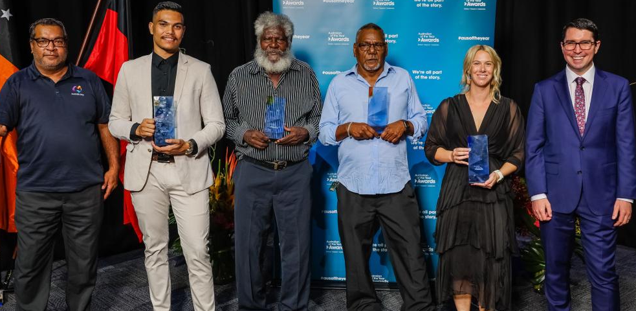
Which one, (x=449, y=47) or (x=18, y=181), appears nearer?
(x=18, y=181)

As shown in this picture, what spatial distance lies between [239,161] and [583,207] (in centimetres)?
178

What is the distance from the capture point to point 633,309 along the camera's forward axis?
353 centimetres

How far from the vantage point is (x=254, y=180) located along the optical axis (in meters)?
3.05

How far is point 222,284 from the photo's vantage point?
4.13m

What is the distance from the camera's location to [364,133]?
2.90 metres

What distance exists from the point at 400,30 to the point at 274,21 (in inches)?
41.0

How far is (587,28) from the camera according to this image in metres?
2.65

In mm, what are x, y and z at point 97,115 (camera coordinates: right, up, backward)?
(-1193, 215, -3057)

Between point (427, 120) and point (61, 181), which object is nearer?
point (61, 181)

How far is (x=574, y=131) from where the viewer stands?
272cm

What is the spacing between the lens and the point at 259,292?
10.5 ft

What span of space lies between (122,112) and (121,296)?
158 centimetres

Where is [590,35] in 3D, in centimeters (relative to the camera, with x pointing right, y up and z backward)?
(128, 56, -266)

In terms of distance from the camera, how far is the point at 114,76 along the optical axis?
428 cm

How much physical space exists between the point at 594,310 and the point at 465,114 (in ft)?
3.83

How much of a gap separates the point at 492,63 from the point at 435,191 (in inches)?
50.6

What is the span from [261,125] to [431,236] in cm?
157

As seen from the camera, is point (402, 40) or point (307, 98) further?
point (402, 40)

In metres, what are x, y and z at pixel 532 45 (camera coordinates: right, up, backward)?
(1.84, 0.95, -4.85)

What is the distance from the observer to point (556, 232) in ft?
9.36
